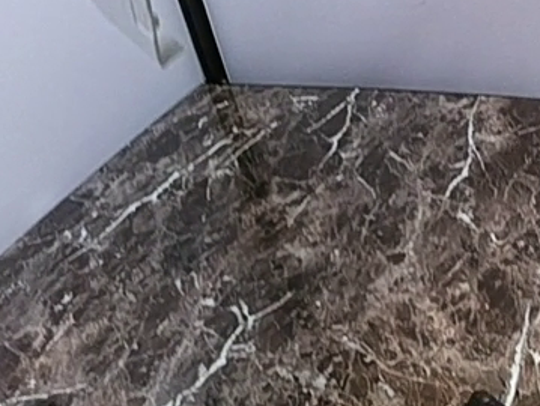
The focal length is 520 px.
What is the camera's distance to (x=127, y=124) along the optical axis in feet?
2.590

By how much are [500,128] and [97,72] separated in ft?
1.858

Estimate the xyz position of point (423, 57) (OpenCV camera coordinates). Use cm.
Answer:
(22.1, -20.4, 69.4)

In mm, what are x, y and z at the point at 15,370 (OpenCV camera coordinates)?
(-242, 166, 439)

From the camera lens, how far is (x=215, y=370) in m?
0.394

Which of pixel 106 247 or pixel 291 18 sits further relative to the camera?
pixel 291 18

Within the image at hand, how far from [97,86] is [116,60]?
0.185ft

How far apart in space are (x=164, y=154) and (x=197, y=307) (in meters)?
0.308

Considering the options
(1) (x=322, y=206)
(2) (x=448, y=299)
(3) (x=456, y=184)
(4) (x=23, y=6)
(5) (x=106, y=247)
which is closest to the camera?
(2) (x=448, y=299)

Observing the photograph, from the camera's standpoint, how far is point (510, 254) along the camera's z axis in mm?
401

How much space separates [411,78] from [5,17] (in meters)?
0.581

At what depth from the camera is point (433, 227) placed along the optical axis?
455 millimetres

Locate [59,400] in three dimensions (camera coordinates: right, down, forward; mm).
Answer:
(-180, 174, 401)

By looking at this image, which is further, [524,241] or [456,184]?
[456,184]

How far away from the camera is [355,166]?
56.1 centimetres

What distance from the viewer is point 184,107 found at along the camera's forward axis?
812 mm

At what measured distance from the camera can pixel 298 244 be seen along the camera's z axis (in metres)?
0.487

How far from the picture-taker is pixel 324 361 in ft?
1.231

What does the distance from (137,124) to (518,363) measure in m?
0.664

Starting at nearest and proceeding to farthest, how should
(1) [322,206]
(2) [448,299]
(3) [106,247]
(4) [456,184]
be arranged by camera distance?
(2) [448,299] → (4) [456,184] → (1) [322,206] → (3) [106,247]

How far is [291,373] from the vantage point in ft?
1.228

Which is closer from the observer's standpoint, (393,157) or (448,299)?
(448,299)

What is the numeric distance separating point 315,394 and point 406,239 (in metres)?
0.168
